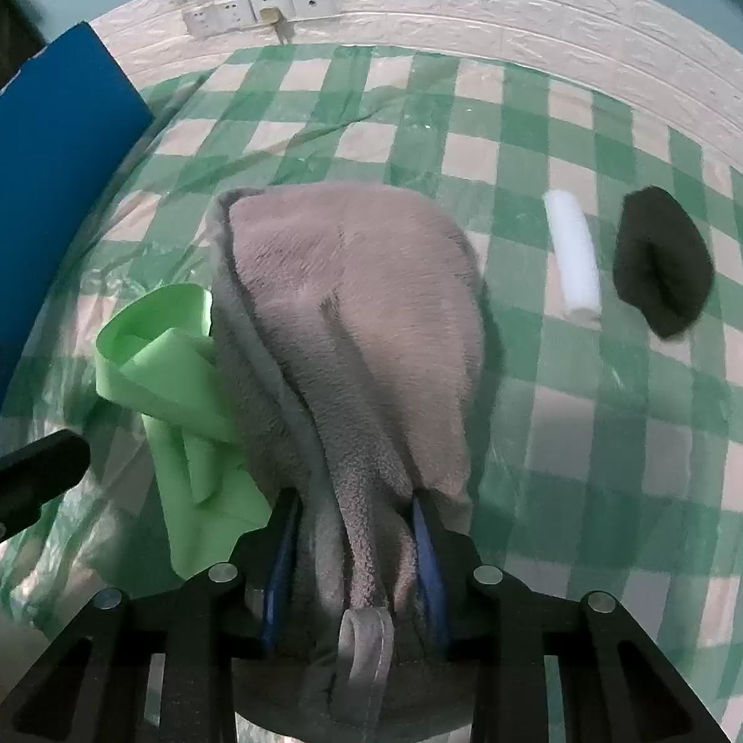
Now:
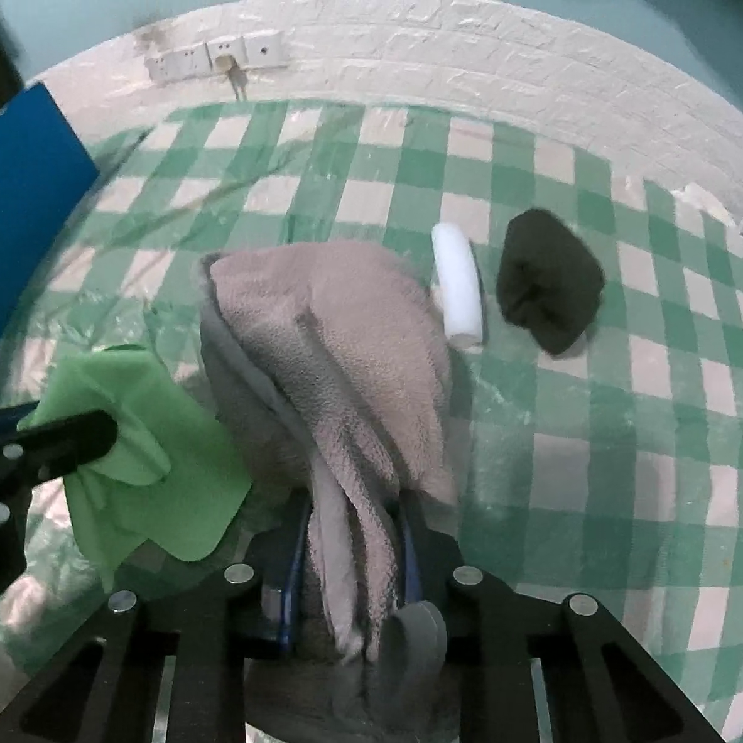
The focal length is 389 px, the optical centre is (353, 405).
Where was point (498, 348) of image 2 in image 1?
[613, 326]
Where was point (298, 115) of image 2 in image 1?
[385, 62]
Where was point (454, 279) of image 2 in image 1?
[571, 250]
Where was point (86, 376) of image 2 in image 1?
moved
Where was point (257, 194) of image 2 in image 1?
[350, 140]
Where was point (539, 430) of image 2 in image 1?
[650, 414]
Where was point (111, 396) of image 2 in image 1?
moved
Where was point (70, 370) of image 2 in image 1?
moved
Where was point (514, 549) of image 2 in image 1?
[623, 535]
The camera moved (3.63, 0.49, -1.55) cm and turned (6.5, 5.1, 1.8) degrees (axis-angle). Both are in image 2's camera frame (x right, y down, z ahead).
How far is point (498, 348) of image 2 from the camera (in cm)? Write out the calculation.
Match in image 1: (613, 326)
Lens distortion: too large to triangulate
Estimated depth ≈ 17.8 cm
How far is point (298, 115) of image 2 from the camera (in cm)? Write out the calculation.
Match in image 1: (385, 62)
Lens distortion: too large to triangulate
Estimated depth ≈ 22.0 cm
